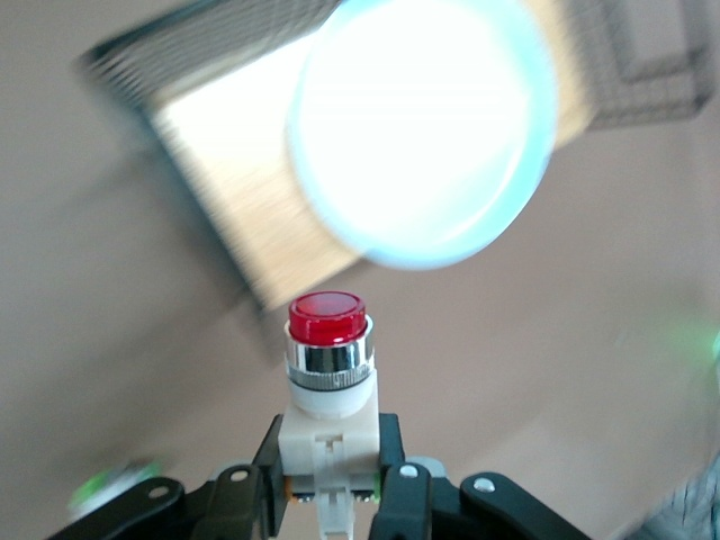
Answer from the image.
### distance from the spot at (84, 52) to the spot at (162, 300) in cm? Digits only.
22.8

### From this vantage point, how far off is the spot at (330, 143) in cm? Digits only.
28.2

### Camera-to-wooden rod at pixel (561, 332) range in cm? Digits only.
no wooden rod in view

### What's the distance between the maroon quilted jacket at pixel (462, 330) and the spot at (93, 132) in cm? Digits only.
not in frame

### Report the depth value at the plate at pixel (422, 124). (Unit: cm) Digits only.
29.8

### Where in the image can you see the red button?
(327, 366)

